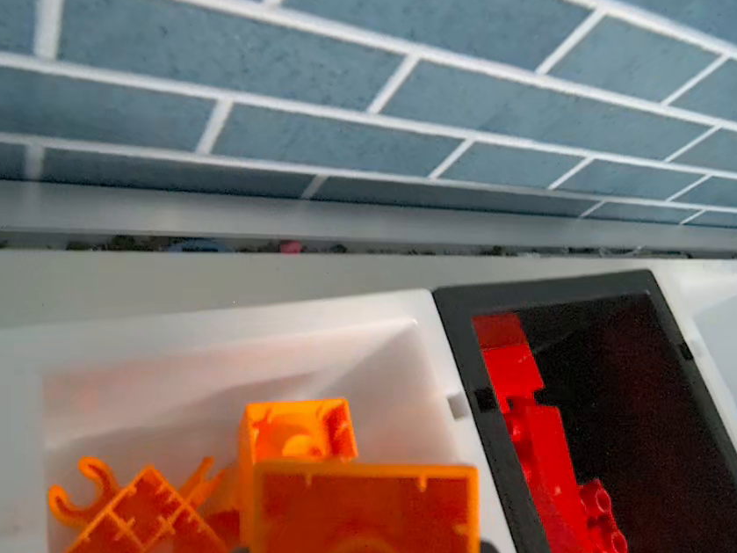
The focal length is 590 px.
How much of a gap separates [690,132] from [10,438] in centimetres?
35.2

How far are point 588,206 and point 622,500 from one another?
19.3 cm

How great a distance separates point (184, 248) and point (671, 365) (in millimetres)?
208

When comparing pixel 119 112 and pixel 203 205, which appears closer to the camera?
pixel 119 112

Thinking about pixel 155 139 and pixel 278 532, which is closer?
pixel 278 532

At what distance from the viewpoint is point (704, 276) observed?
10.79 inches

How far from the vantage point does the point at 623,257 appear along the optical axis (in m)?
0.424

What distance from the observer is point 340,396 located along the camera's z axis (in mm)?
201

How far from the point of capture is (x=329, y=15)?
0.194m

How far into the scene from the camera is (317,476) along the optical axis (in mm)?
83

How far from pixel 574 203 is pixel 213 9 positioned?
280 millimetres

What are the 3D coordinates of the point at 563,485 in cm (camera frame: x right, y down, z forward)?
(7.6, 7.6, 24.1)

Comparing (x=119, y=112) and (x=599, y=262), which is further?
(x=599, y=262)

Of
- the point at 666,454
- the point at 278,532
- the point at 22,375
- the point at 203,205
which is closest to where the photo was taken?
the point at 278,532

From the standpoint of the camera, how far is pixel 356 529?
8.2cm

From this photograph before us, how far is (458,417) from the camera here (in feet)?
0.570

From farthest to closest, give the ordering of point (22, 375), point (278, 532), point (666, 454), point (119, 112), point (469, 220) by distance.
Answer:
point (469, 220)
point (666, 454)
point (119, 112)
point (22, 375)
point (278, 532)

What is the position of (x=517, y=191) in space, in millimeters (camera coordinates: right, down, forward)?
(89, -48, 353)

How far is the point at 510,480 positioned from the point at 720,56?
0.218m

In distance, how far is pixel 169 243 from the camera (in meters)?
0.262

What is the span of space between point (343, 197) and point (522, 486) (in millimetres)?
176

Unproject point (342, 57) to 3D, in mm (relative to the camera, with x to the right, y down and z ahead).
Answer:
(-10, -77, 214)

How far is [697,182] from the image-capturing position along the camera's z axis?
0.405 meters
